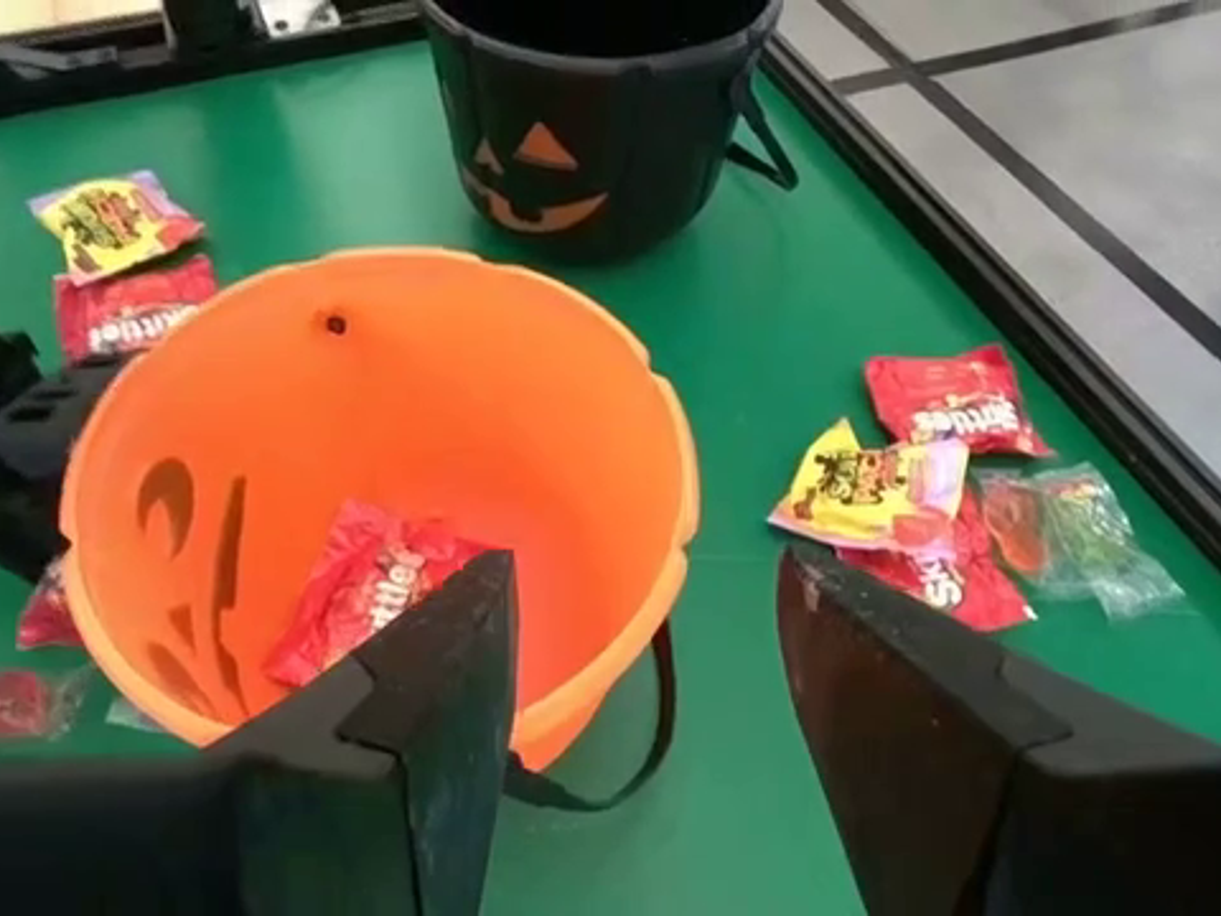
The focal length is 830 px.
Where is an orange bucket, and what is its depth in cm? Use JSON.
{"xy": [387, 484], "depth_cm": 35.1}
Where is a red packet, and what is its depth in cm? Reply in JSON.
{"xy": [375, 586], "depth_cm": 34.2}
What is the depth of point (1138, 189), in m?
1.879
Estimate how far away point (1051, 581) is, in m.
0.356
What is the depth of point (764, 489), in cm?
39.0
